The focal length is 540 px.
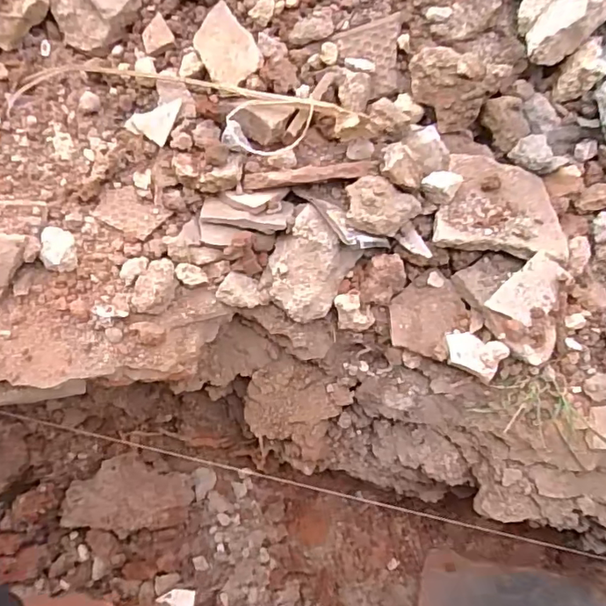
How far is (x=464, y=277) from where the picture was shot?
1.548 ft

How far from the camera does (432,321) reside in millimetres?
477

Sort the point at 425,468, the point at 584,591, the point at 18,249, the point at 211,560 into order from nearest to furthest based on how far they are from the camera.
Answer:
the point at 18,249 → the point at 425,468 → the point at 584,591 → the point at 211,560

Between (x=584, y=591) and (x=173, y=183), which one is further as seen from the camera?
(x=584, y=591)

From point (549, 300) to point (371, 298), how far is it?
148 millimetres

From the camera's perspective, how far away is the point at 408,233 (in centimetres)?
46.2

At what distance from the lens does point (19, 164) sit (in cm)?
49.3

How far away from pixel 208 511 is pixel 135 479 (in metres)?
0.103

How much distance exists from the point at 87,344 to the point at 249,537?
381 millimetres

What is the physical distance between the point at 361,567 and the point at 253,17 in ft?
2.203

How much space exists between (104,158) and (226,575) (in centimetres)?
53.1

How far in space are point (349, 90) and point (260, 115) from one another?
78 millimetres

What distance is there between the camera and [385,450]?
586 mm

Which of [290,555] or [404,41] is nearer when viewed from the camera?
[404,41]

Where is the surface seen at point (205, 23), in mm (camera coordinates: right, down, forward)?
(-82, -236, 460)

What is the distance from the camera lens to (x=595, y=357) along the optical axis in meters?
0.481

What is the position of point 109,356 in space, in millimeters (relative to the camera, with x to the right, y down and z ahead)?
(-169, 46, 475)

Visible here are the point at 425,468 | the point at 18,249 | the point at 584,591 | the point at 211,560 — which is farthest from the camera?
the point at 211,560

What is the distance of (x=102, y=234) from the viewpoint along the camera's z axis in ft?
1.581

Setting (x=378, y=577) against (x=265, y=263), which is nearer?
(x=265, y=263)

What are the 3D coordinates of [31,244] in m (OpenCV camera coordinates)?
(-0.229, -0.049, 0.458)

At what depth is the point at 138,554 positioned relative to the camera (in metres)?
0.698

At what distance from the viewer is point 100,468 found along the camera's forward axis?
71.2 cm
